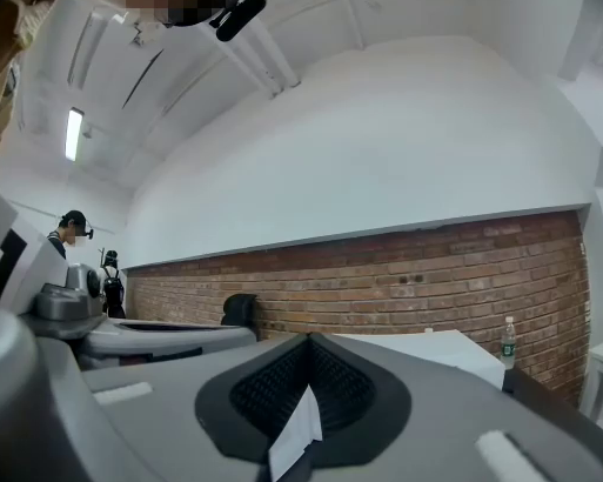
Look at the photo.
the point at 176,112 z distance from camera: 1.64 meters
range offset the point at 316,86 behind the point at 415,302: 0.43 meters
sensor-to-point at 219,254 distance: 1.24 meters
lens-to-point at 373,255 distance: 0.83 meters
